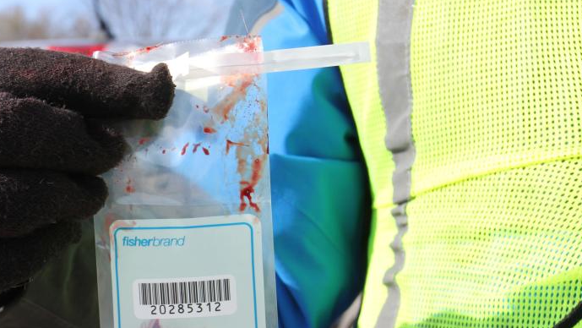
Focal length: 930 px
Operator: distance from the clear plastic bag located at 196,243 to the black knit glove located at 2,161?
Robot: The estimated distance from the black knit glove located at 2,161 to the clear plastic bag located at 196,243 is 4.0 inches.
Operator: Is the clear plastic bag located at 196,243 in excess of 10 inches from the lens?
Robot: yes
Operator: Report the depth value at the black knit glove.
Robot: The camera sees the black knit glove at a depth of 16.0 inches.
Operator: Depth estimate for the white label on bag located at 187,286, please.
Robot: The camera is separated from the white label on bag located at 187,286 by 17.7 inches.
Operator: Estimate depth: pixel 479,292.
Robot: Along the camera's viewing axis, pixel 479,292 is 17.3 inches out.
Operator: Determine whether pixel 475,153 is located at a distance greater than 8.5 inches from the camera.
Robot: yes
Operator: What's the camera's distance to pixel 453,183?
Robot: Measured from the camera, pixel 453,183 is 18.0 inches away.
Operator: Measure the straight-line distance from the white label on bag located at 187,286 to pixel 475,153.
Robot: The Euclidean distance from the white label on bag located at 187,286 to pixel 475,153 measures 6.0 inches.
